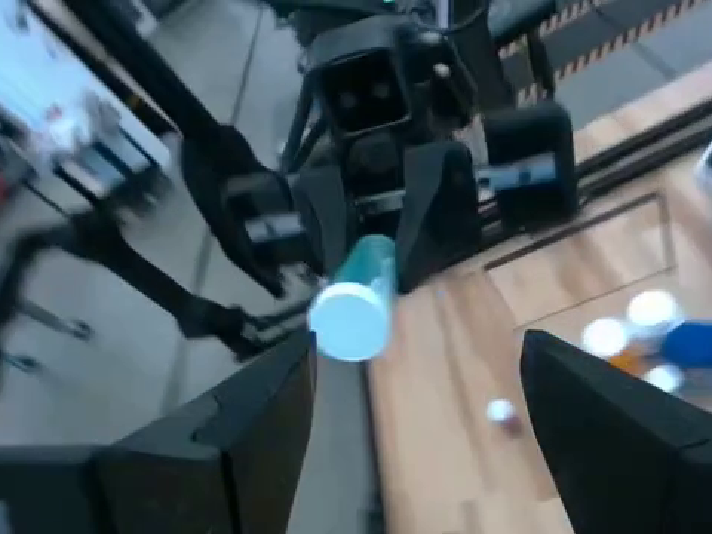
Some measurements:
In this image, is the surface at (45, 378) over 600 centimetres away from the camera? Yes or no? no
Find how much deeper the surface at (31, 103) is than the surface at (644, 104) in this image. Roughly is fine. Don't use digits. two hundred ninety-one centimetres
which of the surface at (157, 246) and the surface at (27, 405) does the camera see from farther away the surface at (157, 246)
